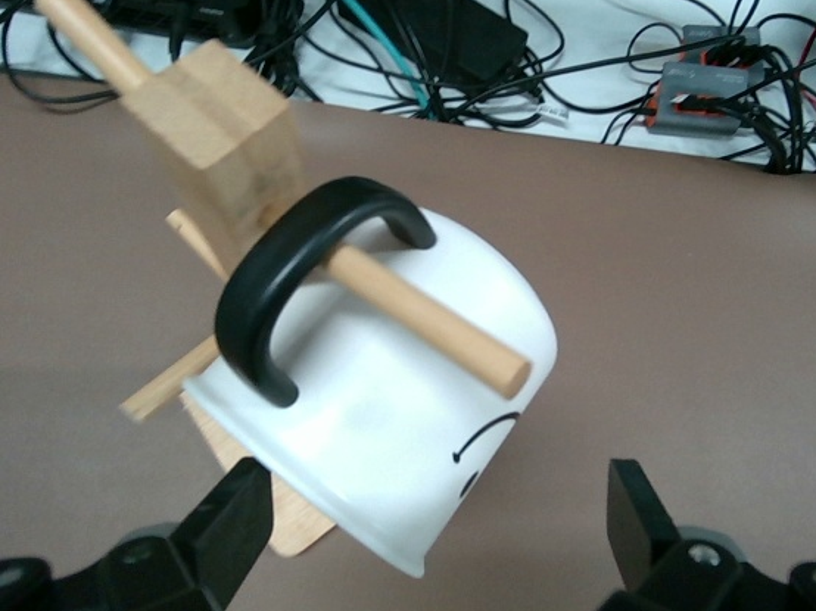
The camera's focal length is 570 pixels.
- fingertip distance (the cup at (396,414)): 1.1 in
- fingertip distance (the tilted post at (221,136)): 4.3 in
